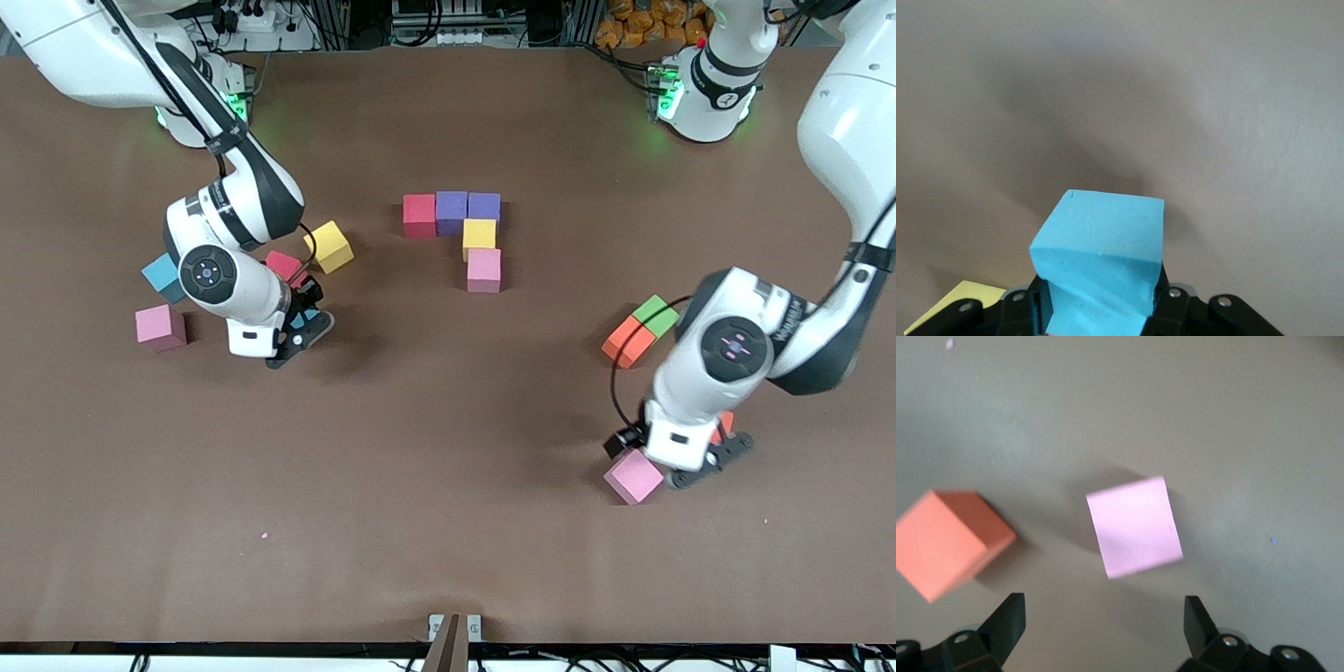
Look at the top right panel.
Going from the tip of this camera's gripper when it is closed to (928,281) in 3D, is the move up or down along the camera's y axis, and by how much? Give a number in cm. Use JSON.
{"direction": "down", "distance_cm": 4.8}

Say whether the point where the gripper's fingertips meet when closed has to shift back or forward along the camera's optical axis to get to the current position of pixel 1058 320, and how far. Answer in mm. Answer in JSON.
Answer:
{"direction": "back", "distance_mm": 26}

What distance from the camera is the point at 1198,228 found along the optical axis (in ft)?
0.64

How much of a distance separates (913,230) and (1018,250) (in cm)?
10.4

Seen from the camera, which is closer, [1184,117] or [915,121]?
[1184,117]

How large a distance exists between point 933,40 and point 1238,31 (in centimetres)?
20.9

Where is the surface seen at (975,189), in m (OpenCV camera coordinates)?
(-0.121, 0.017, 0.222)

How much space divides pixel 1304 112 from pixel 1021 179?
0.20 metres

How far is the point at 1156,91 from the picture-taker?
0.18 meters

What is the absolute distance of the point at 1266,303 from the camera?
0.20 meters

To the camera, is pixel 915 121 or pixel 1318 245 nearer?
pixel 1318 245

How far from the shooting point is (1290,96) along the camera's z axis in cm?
16.4

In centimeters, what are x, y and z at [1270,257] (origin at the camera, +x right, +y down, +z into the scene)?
(10.6, 6.3, 19.1)

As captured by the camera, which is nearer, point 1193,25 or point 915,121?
point 1193,25

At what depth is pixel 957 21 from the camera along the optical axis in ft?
0.62

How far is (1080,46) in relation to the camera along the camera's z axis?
17.9 cm

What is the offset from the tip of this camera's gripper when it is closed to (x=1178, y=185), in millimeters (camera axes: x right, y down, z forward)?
(51, -48, 27)

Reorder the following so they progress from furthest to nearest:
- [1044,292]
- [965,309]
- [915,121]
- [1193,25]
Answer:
[915,121] → [1193,25] → [1044,292] → [965,309]

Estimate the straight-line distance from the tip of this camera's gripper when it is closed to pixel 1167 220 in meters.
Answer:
0.06

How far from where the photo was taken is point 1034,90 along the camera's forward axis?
19.2 cm

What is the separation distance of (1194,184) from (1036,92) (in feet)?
0.42

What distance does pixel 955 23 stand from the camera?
7.42 inches

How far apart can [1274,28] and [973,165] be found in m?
0.23

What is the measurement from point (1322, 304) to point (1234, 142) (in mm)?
136

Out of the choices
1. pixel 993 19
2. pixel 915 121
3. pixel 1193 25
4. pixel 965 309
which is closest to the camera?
pixel 965 309

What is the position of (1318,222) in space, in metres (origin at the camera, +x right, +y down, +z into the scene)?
(0.131, 0.036, 0.179)

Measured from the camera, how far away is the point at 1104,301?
127 millimetres
